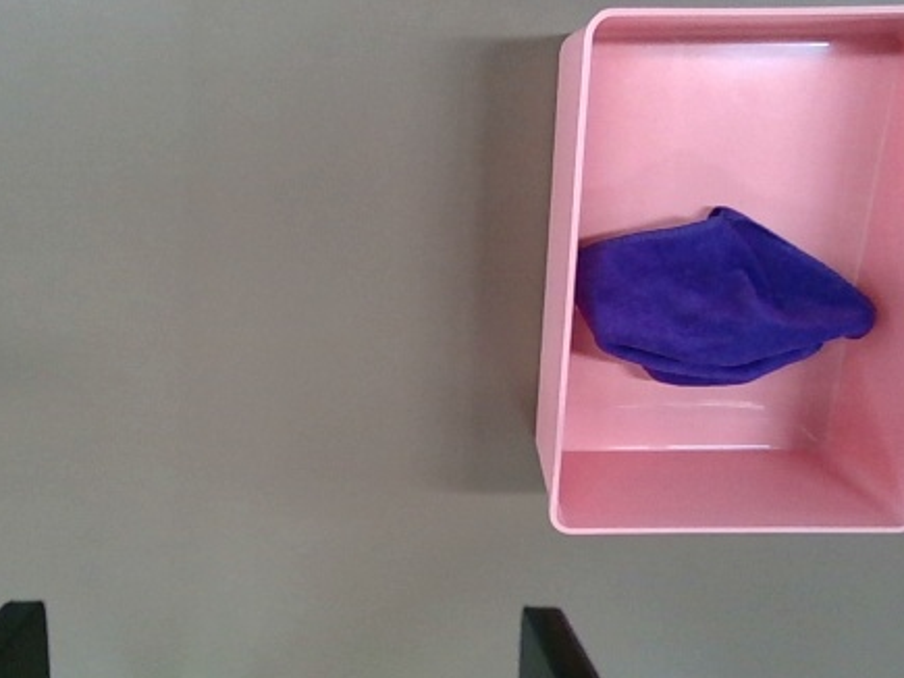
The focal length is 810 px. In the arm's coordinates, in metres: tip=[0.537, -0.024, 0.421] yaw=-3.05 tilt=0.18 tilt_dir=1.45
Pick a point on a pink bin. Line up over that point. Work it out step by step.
Pink bin: at (570, 246)
Where the gripper would land: (346, 241)
Error right in the picture ≈ 0.136 m
Error up in the picture ≈ 0.014 m
Picture right, in the arm's axes = (cos(yaw), sin(yaw)) = (cos(-3.05), sin(-3.05)) = (-0.996, -0.091)
Picture up, in the arm's axes = (-sin(yaw), cos(yaw)) = (0.091, -0.996)
Move = error right × picture right + error up × picture up = 0.136 × (-0.996, -0.091) + 0.014 × (0.091, -0.996) = (-0.134, -0.026) m
New position = tip + move = (0.537, -0.024) + (-0.134, -0.026) = (0.403, -0.050) m
Length of the move = √((-0.134)² + (-0.026)²) = 0.136 m
Lined up before moving (within 0.02 m)? 0.136 ≥ 0.02, so no
